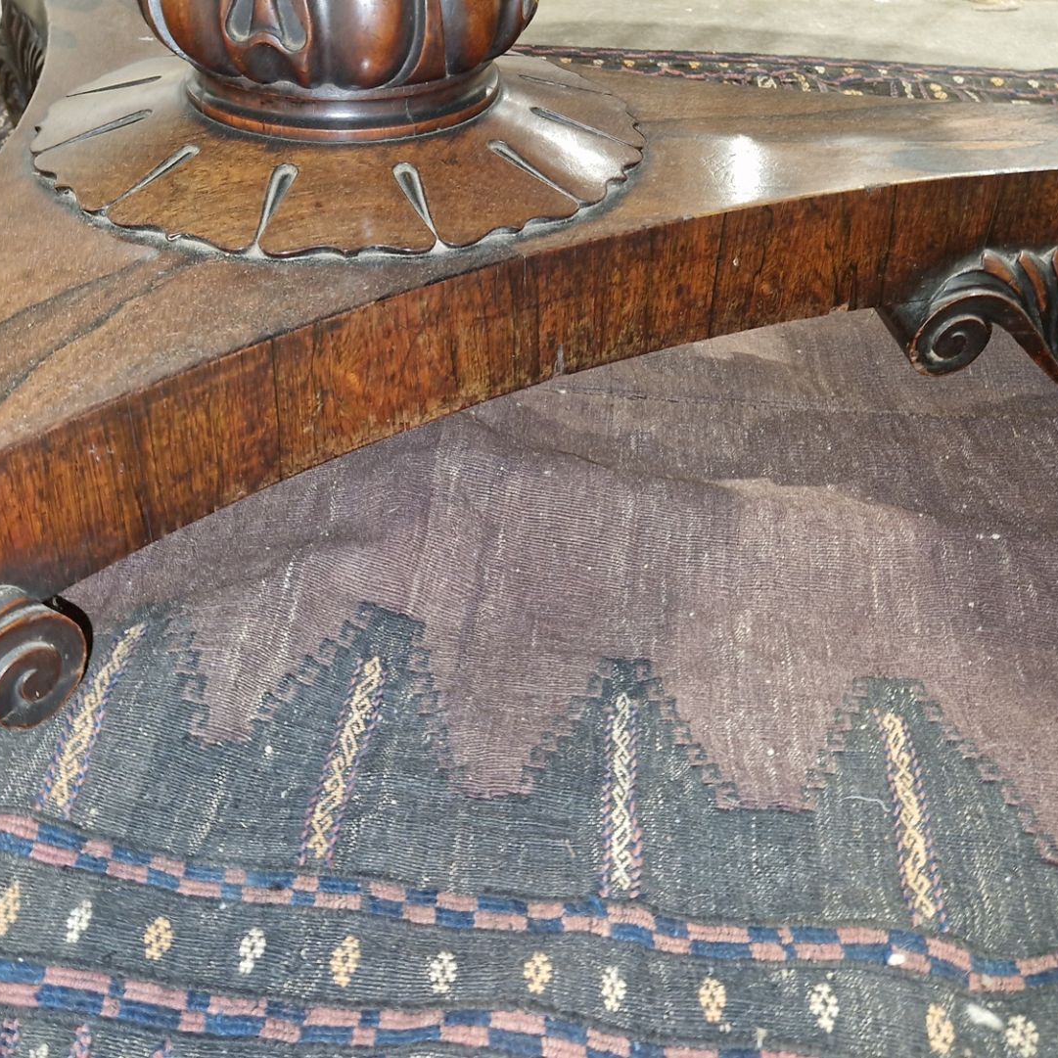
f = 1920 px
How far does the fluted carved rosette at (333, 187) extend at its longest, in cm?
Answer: 24.6 cm
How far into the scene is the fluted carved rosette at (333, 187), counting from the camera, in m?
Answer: 0.768 m
